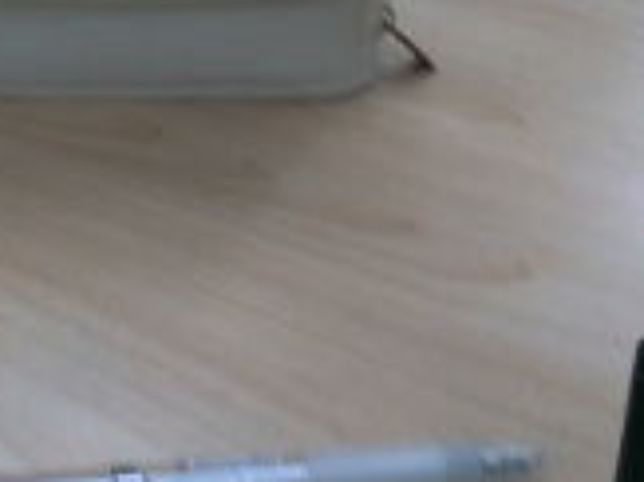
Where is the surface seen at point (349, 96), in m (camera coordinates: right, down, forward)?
(0.008, -0.046, 0.287)

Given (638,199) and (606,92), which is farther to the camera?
(606,92)

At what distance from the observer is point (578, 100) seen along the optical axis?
0.29 metres

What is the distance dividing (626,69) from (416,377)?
14.4 centimetres

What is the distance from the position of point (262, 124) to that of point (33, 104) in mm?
77

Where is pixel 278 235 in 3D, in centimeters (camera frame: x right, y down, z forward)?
(-1.3, -0.1, 24.4)

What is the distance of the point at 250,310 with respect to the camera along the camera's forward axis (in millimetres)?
226

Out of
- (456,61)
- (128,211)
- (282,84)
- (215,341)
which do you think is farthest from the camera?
(456,61)

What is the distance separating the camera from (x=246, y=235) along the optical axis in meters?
0.24

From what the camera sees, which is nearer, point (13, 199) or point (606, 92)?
point (13, 199)

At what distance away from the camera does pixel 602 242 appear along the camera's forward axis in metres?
0.25

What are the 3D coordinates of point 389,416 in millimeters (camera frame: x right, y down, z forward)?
(16, 42, 206)

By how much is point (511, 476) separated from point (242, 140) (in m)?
0.13

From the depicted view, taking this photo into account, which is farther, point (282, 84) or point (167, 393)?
point (282, 84)

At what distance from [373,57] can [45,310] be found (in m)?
0.13

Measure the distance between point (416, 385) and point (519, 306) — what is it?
0.04 m

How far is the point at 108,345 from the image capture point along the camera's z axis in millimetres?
216

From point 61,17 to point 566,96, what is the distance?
15.9 cm

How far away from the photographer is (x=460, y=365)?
0.713ft

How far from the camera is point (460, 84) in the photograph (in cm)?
29.2

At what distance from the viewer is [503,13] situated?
12.59 inches

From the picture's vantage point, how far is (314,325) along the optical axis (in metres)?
0.22

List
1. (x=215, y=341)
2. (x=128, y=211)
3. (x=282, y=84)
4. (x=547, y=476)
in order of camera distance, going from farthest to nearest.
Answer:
(x=282, y=84)
(x=128, y=211)
(x=215, y=341)
(x=547, y=476)
